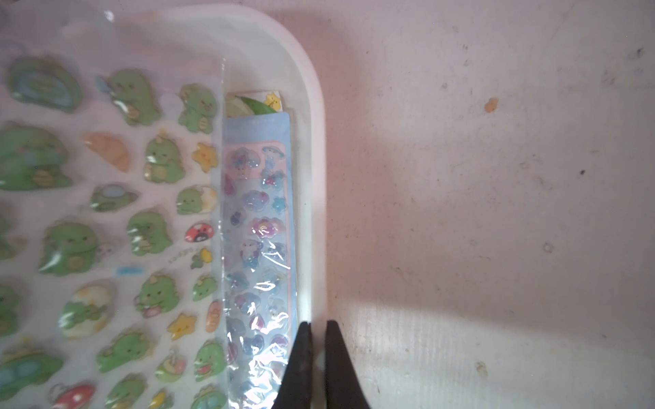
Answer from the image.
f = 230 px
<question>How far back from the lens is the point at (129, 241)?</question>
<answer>around 3.9 in</answer>
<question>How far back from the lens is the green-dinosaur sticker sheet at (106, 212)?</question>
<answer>around 3.6 in</answer>
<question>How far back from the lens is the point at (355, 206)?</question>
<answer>around 5.7 in</answer>
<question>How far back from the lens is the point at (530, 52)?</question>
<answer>around 5.0 in</answer>
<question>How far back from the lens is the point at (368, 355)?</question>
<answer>around 5.6 in</answer>
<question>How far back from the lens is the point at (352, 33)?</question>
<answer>around 5.9 in</answer>
